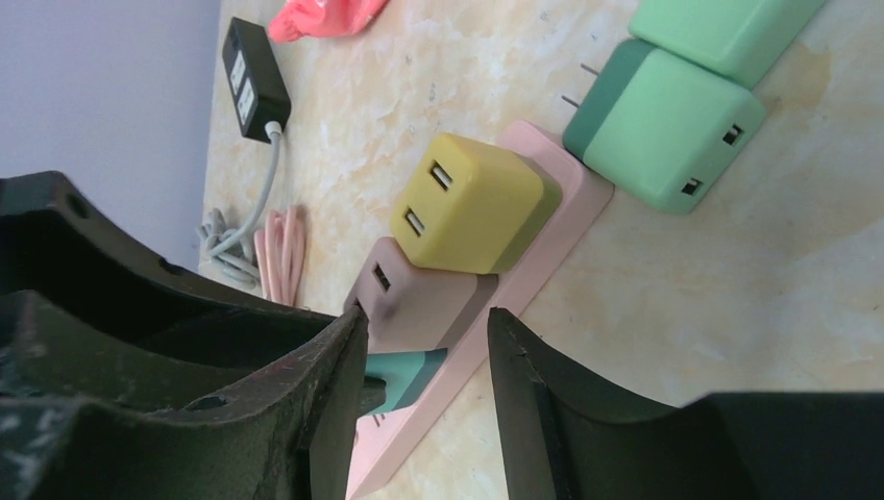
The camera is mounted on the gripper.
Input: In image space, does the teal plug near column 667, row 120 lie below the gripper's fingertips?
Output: No
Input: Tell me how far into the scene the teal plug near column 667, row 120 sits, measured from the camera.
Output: Around 5.2in
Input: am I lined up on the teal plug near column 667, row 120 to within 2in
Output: No
